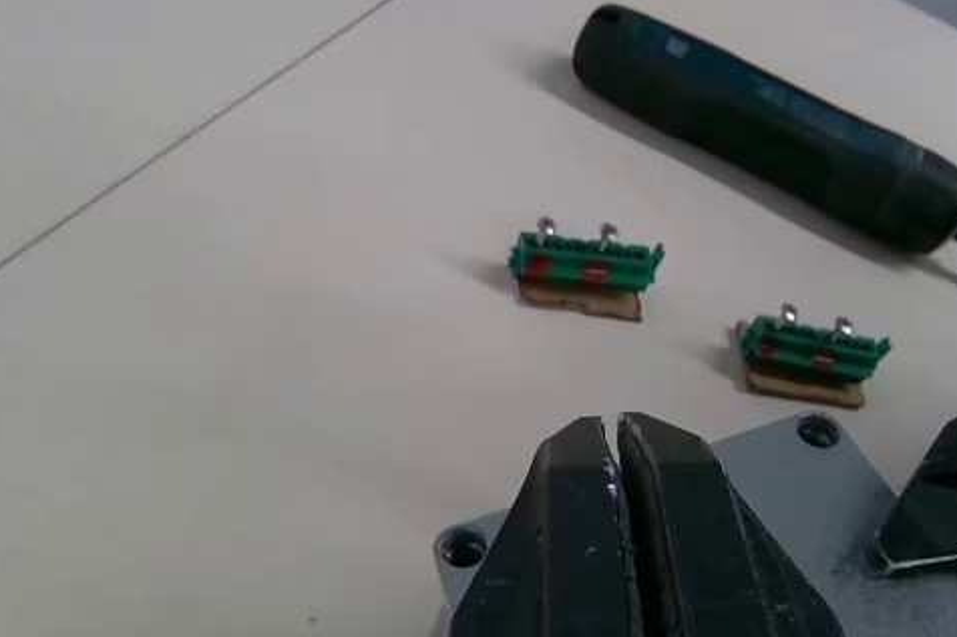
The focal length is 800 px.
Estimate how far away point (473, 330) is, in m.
0.24
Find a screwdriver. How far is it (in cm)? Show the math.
Position in the image: (855, 169)
Opposite edges: (806, 201), (849, 114)
Apparent size = sqrt((849 - 806)^2 + (201 - 114)^2) = 97 px
Physical size ≈ 3.7 cm
Depth = focal length * physical size / apparent size = 800 * 3.7 / 97 = 30.5 cm
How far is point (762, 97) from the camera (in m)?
0.32
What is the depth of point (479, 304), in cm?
24.6
